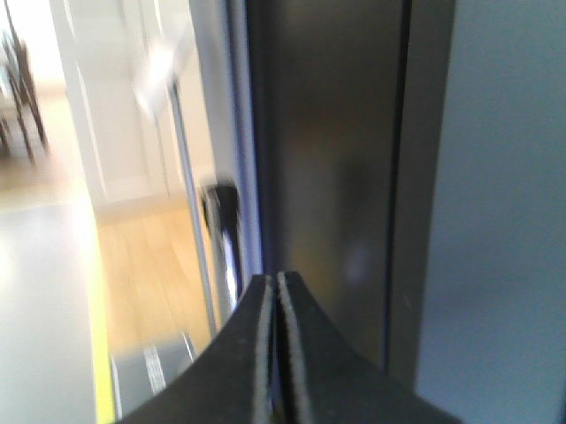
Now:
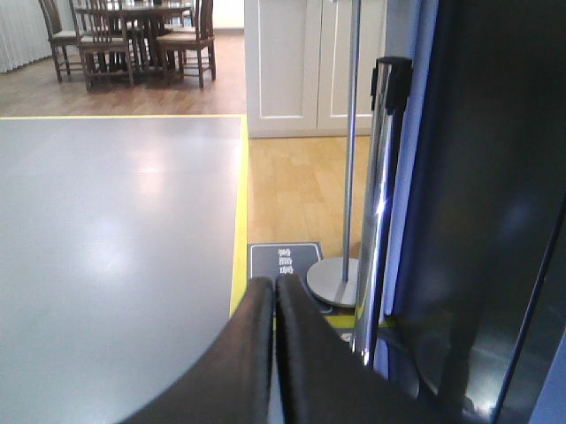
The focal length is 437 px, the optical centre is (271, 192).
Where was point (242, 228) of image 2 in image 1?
[101, 336]
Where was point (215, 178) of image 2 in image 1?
[62, 279]
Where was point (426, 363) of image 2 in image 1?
out of view
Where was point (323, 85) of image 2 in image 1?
[167, 155]
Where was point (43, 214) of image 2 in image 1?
out of view
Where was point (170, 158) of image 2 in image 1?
[2, 264]
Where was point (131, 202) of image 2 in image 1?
out of view
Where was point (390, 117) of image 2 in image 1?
[226, 241]
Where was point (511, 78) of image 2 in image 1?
[322, 200]
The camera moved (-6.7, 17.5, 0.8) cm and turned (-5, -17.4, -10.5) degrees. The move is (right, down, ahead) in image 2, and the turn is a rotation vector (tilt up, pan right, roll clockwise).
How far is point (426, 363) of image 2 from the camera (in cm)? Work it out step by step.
Match in image 1: out of view, so can't triangulate
Depth by eye ≈ 113.7 cm
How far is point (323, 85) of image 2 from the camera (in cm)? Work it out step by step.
Match in image 1: (167, 155)
Lens distortion: small
With the camera's turn undone = (167, 155) rotated by (5, 17.4, 10.5) degrees = (312, 111)
Shift in y = 111 - 85 = 26 px
Pixels from centre = 111 - 192 = -81 px
Depth = (focal length * move down - pixels from centre * move ahead) / shift = (437 * 17.5 - (-81) * 0.8) / 26 = (7647.5 - (-64.8)) / 26 = 7712.3 / 26 = 296.6 cm
